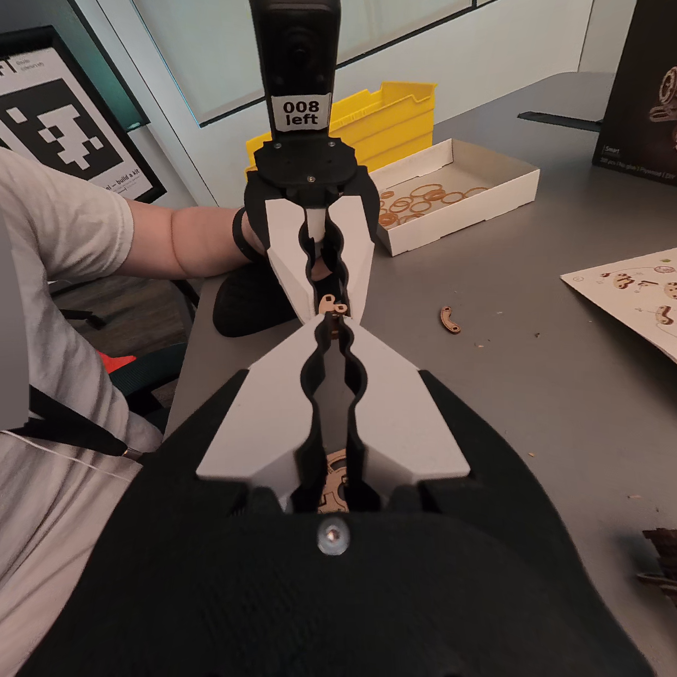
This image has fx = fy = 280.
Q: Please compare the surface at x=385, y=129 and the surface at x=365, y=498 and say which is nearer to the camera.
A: The surface at x=365, y=498
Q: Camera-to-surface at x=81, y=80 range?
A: 583 mm
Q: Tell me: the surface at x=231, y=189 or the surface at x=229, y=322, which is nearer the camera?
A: The surface at x=229, y=322
